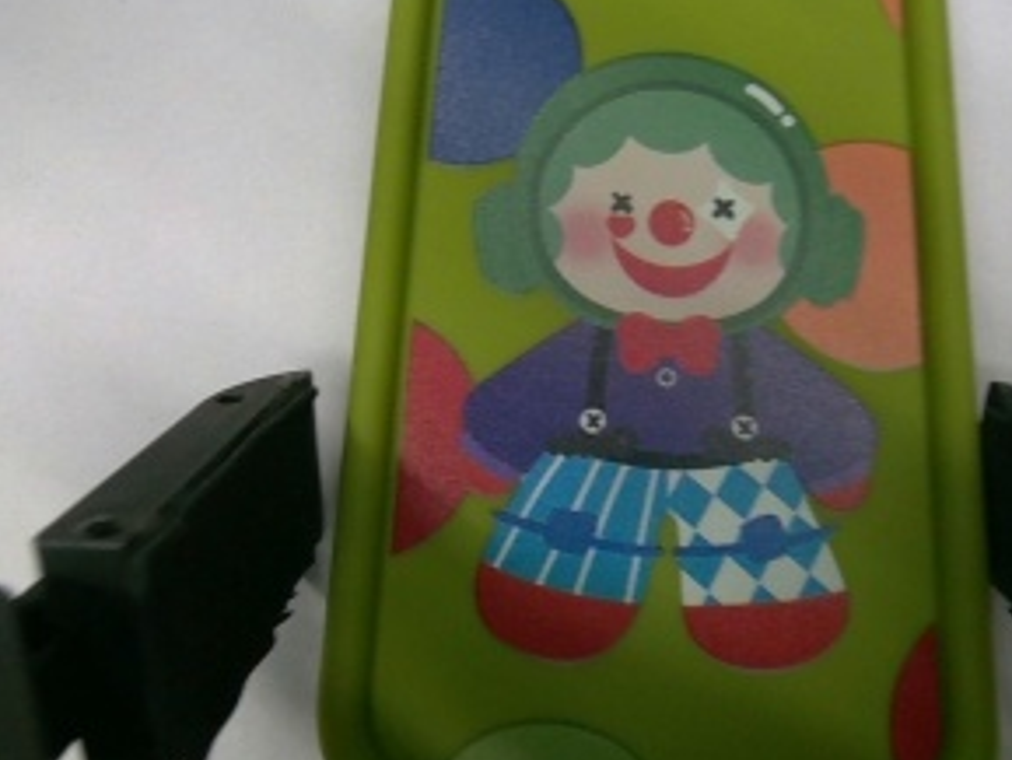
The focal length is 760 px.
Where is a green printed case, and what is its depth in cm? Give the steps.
Position in the image: (656, 579)
Opposite edges: (358, 353), (968, 353)
Size in the image = 968 - 358 = 610 px
Real size: about 7.2 cm
Depth = focal length * real size / size in the image = 760 * 7.2 / 610 = 9.0 cm
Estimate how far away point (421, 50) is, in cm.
10.3
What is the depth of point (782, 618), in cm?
8.6
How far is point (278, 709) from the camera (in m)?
0.10
